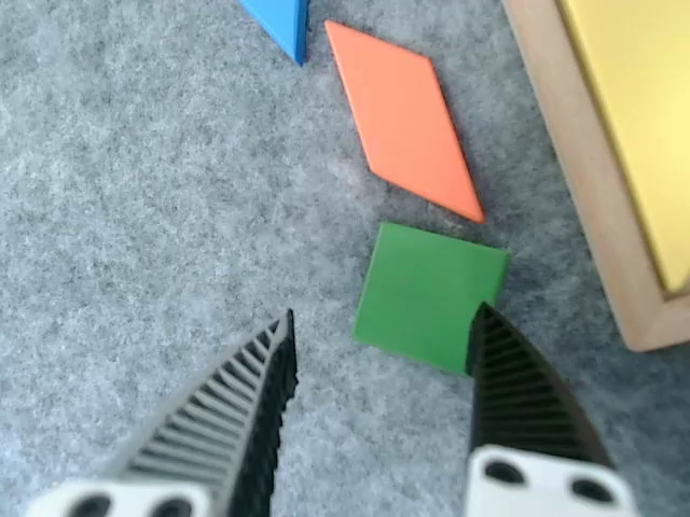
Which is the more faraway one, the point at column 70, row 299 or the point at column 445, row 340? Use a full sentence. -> Between the point at column 70, row 299 and the point at column 445, row 340, the one lying at greater depth is the point at column 70, row 299.
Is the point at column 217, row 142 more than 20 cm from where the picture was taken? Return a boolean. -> false
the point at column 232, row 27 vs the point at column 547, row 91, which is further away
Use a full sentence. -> Seen from the camera, of the point at column 232, row 27 and the point at column 547, row 91 the further one is the point at column 232, row 27.
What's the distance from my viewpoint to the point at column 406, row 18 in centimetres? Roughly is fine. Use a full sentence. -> From the viewpoint of this photo, the point at column 406, row 18 is 15 cm away.
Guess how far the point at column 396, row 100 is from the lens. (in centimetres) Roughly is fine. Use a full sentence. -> Measured from the camera, the point at column 396, row 100 is 14 cm away.
